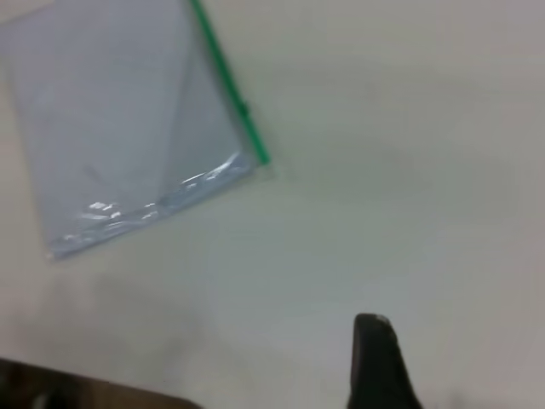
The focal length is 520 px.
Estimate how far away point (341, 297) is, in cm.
44.2
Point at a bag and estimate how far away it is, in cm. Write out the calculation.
Position in the image: (128, 128)
Endpoints: (23, 143), (227, 64)
Size in pixels = √((227 - 23)² + (143 - 64)²) = 219 px
Actual size ≈ 22.8 cm
Depth = focal length × actual size / size in pixels = 520 × 22.8 / 219 = 54.1 cm
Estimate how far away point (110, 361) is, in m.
0.453
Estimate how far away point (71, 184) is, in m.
0.519
